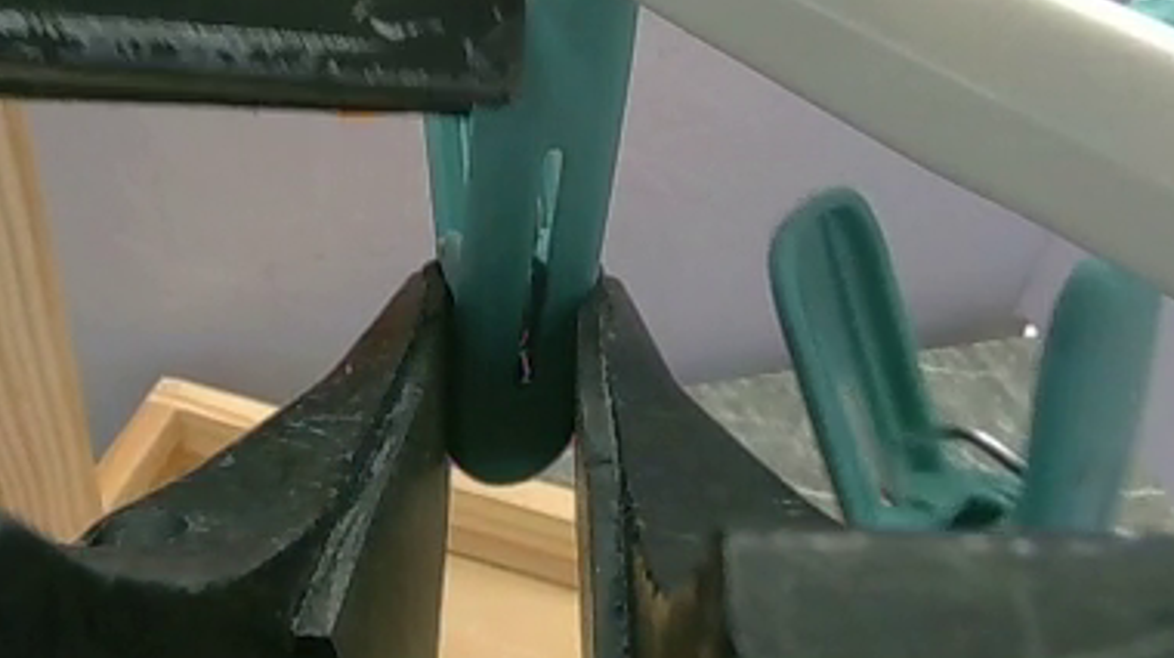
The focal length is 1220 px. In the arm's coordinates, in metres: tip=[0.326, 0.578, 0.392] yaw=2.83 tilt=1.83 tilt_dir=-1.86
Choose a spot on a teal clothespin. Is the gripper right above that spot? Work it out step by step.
Teal clothespin: at (536, 162)
Going straight down, the gripper lands at: (514, 305)
Gap right in the picture: about 0.000 m
Gap up in the picture: about -0.015 m, after correcting for the viewing angle (in raw pixels, the point is above the landing spot)
Picture right, in the arm's axes = (cos(yaw), sin(yaw)) = (cos(2.83), sin(2.83)) = (-0.952, 0.307)
Picture up, in the arm's axes = (-sin(yaw), cos(yaw)) = (-0.307, -0.952)
Move = gap right * picture right + gap up * picture up = 0.000 * (-0.952, 0.307) + (-0.015) * (-0.307, -0.952) = (0.005, 0.014) m
New position = tip + move = (0.326, 0.578) + (0.005, 0.014) = (0.331, 0.592) m
Length of the move = sqrt(0.005^2 + 0.014^2) = 0.015 m
Lined up (within 0.02 m)? 0.015 < 0.02, so yes
